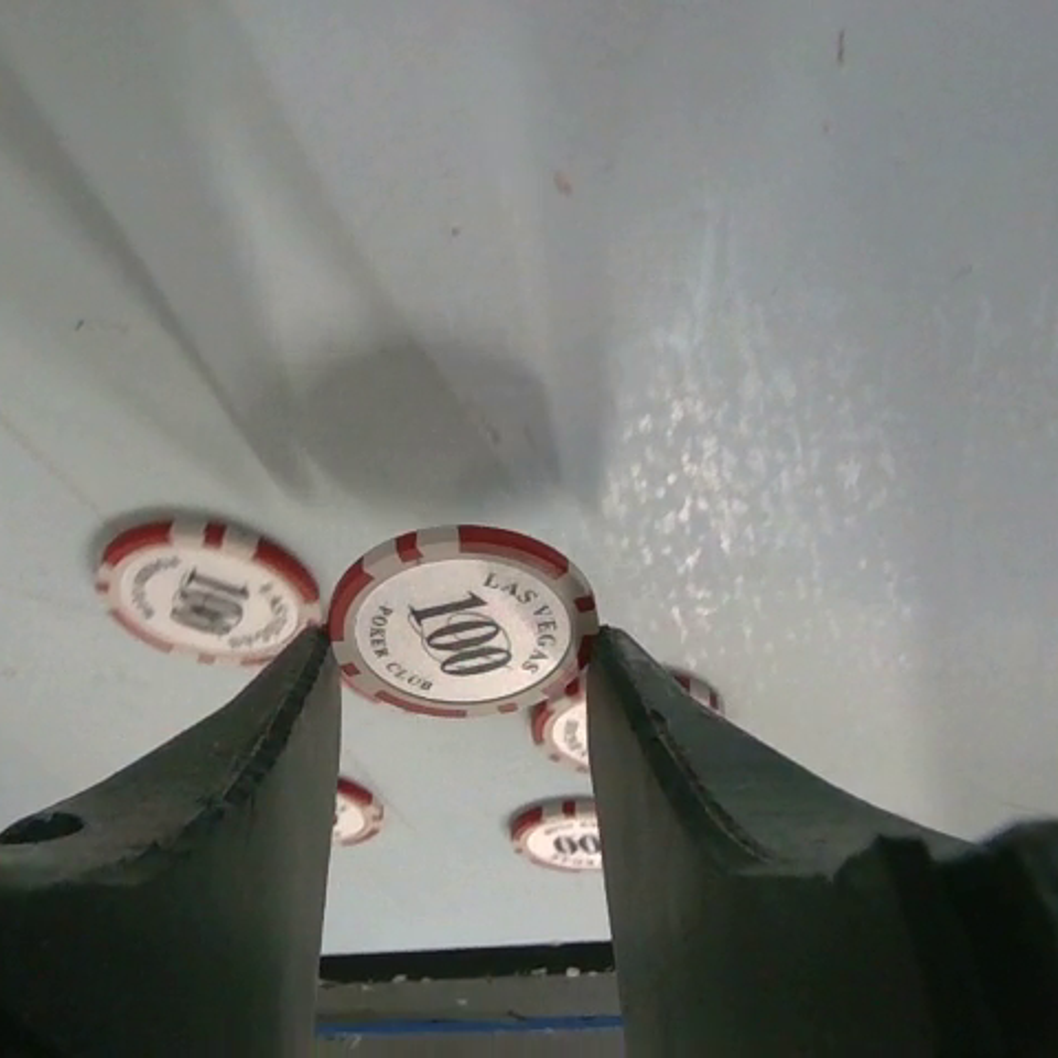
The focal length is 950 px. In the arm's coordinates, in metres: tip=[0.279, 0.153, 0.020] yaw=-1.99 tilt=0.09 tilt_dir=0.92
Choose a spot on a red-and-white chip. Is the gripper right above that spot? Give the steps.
Red-and-white chip: at (463, 607)
Where the gripper would land: (463, 644)
Gap right in the image ≈ 0.001 m
Gap up in the image ≈ 0.018 m
Image right, in the arm's axes = (cos(yaw), sin(yaw)) = (cos(-1.99), sin(-1.99)) = (-0.407, -0.913)
Image up, in the arm's axes = (-sin(yaw), cos(yaw)) = (0.913, -0.407)
Move = gap right × image right + gap up × image up = 0.001 × (-0.407, -0.913) + 0.018 × (0.913, -0.407) = (0.016, -0.008) m
New position = tip + move = (0.279, 0.153) + (0.016, -0.008) = (0.295, 0.145) m
Length of the move = √(0.016² + (-0.008)²) = 0.018 m
Lined up (within 0.02 m)? 0.018 < 0.02, so yes
